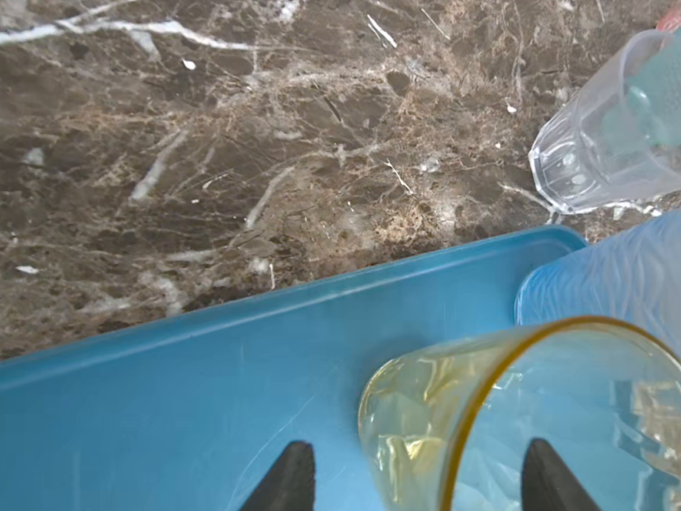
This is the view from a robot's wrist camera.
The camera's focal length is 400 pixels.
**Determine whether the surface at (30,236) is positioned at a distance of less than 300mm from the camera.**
yep

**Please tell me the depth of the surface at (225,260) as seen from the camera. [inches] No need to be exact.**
9in

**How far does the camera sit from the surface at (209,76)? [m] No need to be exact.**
0.24m

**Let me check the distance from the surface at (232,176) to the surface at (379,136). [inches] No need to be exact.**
4in

